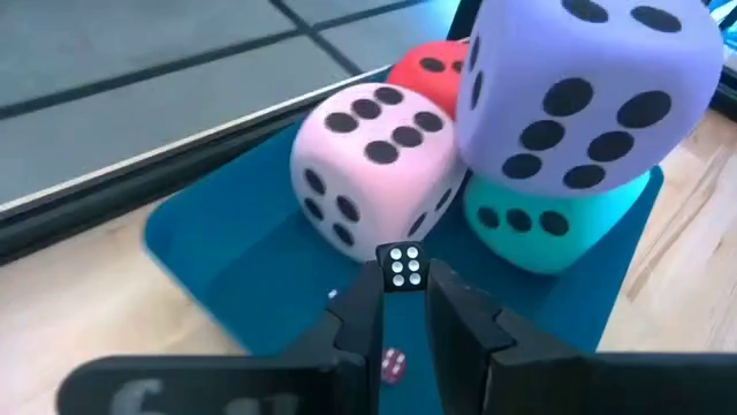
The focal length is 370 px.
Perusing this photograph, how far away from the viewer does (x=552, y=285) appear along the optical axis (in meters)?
0.246

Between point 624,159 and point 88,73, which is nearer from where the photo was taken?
point 624,159

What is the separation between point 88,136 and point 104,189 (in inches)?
56.32

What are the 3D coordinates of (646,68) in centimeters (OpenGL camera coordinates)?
(9.2, 4.8, -12.4)

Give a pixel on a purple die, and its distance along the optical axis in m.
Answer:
(587, 85), 0.130 m

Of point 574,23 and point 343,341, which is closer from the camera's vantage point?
point 343,341

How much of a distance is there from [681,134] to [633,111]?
1.04 inches

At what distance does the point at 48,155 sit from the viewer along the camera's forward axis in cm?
126.7

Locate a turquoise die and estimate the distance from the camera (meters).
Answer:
(553, 219), 0.207 meters

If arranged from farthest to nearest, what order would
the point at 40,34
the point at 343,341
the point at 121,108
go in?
the point at 40,34, the point at 121,108, the point at 343,341

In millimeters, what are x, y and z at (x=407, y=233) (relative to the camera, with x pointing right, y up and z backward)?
(20, -12, -203)

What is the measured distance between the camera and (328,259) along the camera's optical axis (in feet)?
0.773

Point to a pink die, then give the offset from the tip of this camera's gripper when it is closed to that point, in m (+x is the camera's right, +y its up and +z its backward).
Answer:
[374,161], offset (-0.008, 0.043, -0.071)

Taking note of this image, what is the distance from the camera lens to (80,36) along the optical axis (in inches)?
66.02

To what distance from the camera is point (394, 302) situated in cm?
22.6

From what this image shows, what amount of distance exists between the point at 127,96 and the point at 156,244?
166.6 cm

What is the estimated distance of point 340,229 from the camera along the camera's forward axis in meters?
0.216

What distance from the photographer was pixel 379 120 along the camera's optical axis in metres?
0.199

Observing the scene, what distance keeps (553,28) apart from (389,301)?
0.530 feet

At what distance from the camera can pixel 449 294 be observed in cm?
8.1

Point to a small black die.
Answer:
(404, 268)

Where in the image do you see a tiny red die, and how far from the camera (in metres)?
(392, 366), 0.196 metres
